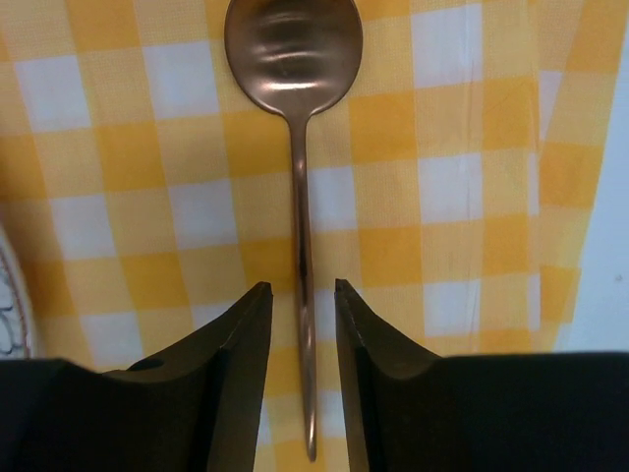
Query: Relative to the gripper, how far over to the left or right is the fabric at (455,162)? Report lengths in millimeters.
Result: Approximately 60 mm right.
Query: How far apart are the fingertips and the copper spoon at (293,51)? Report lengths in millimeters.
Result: About 87 mm.
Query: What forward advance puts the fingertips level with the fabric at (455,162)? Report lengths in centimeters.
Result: About 4.0 cm along the axis.
